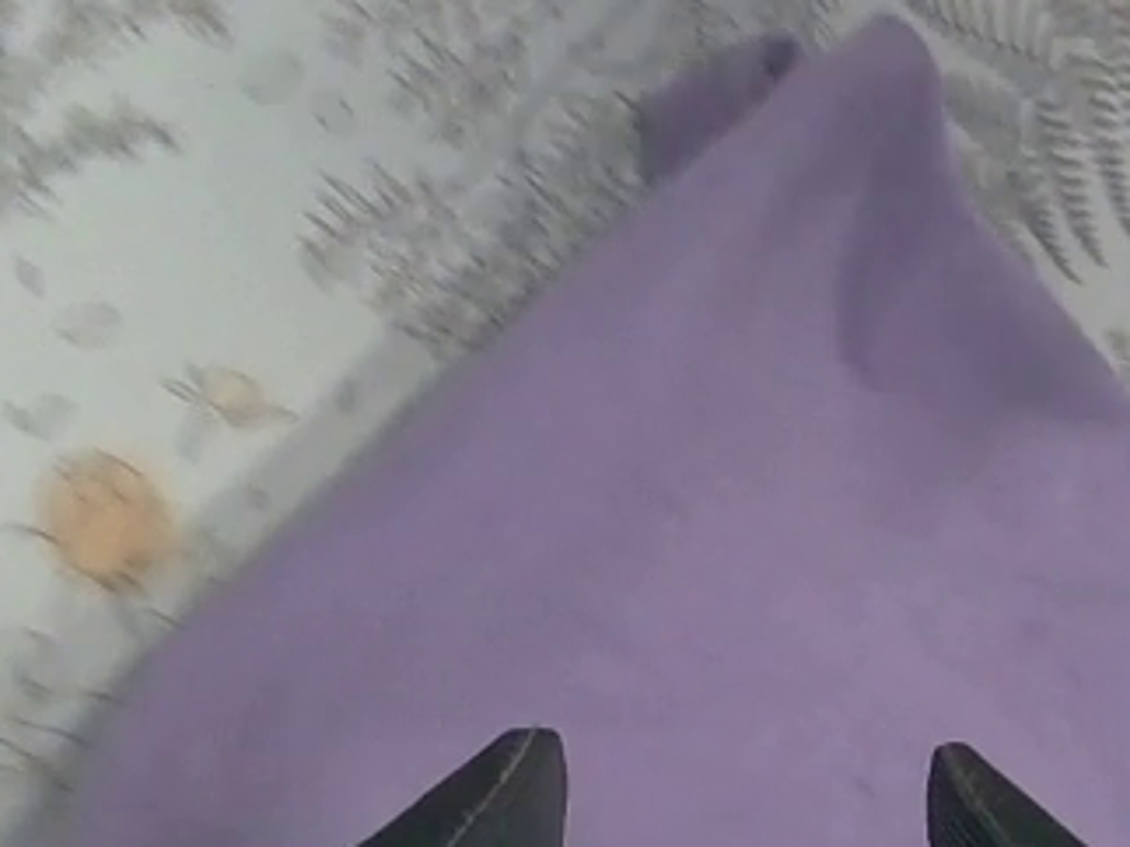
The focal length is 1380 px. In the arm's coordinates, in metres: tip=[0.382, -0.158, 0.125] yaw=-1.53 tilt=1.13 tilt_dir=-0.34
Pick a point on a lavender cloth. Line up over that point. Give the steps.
Lavender cloth: pixel (792, 502)
Spot straight below the gripper: (402, 763)
Offset right in the image ≈ 0.077 m
Offset up in the image ≈ 0.050 m
Image right, in the arm's axes = (cos(yaw), sin(yaw)) = (cos(-1.53), sin(-1.53)) = (0.041, -0.999)
Image up, in the arm's axes = (-sin(yaw), cos(yaw)) = (0.999, 0.041)
Move = offset right × image right + offset up × image up = 0.077 × (0.041, -0.999) + 0.050 × (0.999, 0.041) = (0.053, -0.075) m
Target = tip + move = (0.382, -0.158) + (0.053, -0.075) = (0.435, -0.233) m
Distance to move = √(0.053² + (-0.075)²) = 0.092 m
Lined up to begin with (within 0.02 m)? 0.092 ≥ 0.02, so no
